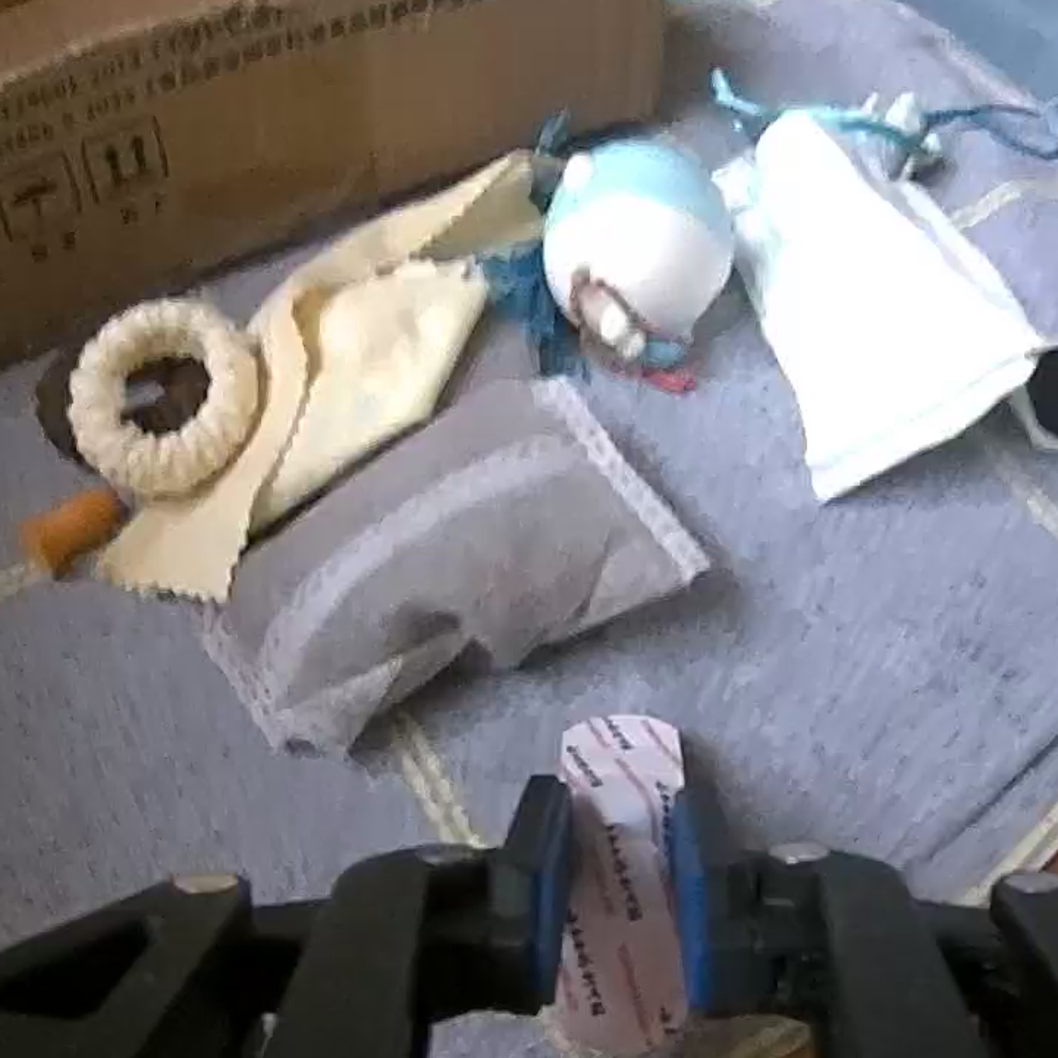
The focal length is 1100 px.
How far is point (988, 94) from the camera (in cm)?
37.5
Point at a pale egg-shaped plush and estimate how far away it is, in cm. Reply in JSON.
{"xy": [640, 223], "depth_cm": 24.1}
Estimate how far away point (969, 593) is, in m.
0.230
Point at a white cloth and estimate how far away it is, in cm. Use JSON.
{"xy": [894, 329], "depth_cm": 23.8}
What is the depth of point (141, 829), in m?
0.186
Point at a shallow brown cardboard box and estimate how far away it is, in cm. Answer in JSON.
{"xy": [78, 84], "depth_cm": 21.7}
